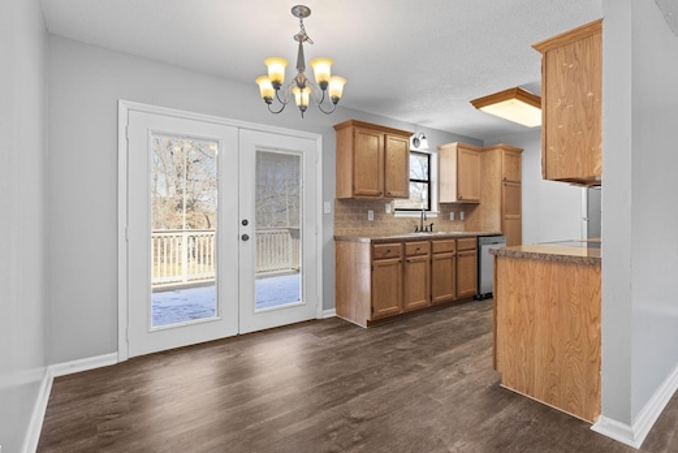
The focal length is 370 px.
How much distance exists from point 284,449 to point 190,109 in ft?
9.34

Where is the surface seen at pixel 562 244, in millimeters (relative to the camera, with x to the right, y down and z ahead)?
(1882, 145, 3105)

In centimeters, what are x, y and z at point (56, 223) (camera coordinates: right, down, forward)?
(-209, -3, 272)

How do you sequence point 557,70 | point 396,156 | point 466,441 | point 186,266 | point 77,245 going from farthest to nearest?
1. point 396,156
2. point 186,266
3. point 77,245
4. point 557,70
5. point 466,441

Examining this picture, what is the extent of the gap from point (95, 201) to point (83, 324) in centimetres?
96

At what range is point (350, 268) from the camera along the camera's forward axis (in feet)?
13.7

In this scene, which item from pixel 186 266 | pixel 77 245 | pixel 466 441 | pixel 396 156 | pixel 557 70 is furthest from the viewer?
pixel 396 156

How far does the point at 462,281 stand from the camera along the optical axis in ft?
15.9

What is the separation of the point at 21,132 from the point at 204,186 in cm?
170

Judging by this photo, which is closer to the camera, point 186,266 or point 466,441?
point 466,441

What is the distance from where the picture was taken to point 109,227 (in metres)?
2.96

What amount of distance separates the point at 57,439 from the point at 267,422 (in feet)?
3.56

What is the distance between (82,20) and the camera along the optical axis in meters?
2.50

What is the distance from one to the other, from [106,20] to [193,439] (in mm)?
2732

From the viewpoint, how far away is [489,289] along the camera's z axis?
5131 mm

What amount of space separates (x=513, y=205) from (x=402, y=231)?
1932 millimetres

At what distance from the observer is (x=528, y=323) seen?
2.38 meters

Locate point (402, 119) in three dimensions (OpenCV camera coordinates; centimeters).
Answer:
(89, -150, 510)

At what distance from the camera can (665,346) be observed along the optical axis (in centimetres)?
241

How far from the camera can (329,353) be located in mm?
3161

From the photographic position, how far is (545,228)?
5692 millimetres

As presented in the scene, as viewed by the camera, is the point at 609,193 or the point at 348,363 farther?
the point at 348,363

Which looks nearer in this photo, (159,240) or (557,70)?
(557,70)
